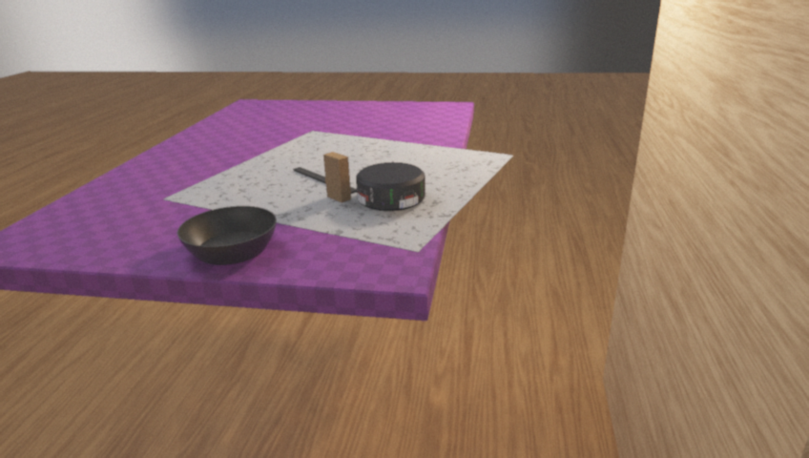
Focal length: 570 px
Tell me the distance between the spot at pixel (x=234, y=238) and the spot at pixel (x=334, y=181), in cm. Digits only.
14.4
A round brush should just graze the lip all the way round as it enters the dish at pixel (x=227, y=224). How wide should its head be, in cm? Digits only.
9.7
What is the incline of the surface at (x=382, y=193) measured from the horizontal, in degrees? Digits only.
89
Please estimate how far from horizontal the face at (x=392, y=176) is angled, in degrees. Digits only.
0
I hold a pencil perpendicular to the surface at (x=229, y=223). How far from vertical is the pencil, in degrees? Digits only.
59
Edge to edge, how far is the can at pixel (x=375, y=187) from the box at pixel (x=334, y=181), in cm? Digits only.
0.7
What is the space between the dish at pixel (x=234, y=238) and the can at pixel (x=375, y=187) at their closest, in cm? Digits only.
11.5
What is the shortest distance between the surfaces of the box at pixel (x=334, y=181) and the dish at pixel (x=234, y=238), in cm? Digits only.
10.5
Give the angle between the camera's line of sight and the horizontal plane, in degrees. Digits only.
26
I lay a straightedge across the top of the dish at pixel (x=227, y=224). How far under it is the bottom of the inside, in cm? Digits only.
2.6
